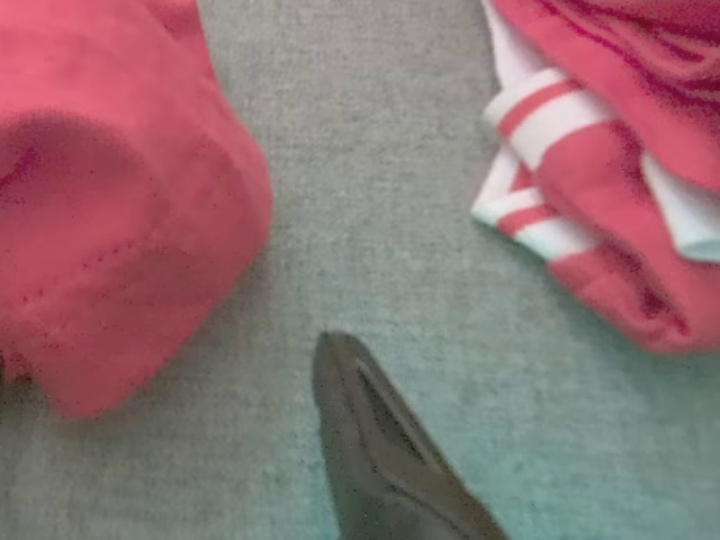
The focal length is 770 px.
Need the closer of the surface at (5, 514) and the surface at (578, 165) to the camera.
the surface at (5, 514)
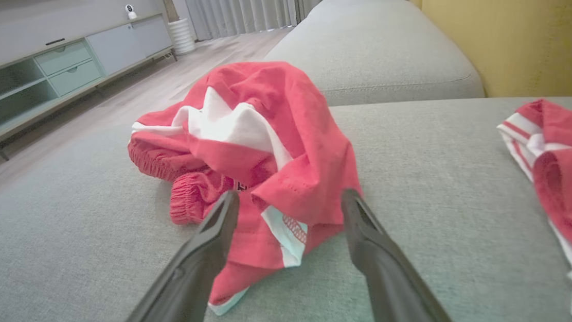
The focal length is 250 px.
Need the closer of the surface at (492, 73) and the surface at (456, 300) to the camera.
the surface at (456, 300)
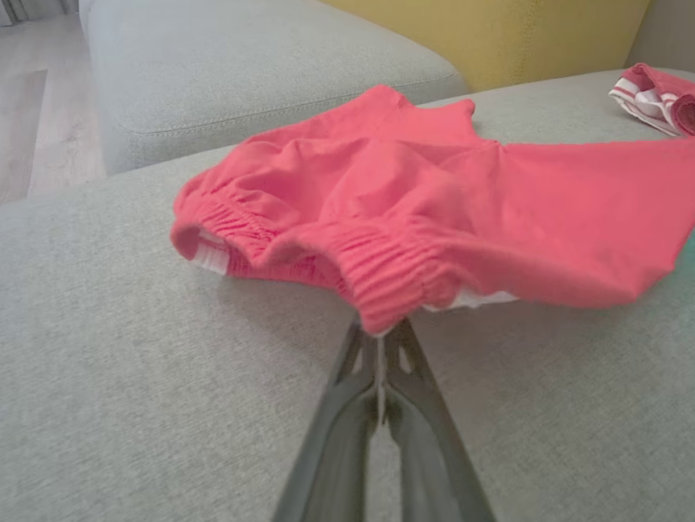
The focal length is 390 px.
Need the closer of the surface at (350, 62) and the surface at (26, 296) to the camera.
the surface at (26, 296)
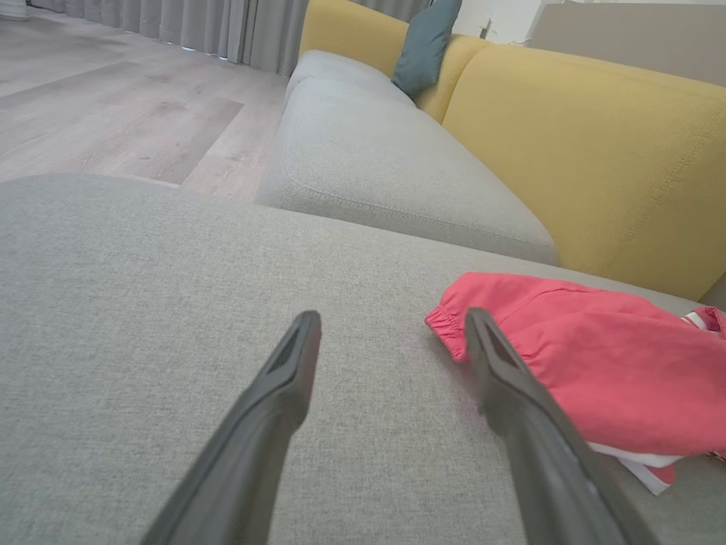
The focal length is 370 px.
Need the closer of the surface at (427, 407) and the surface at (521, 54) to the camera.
the surface at (427, 407)
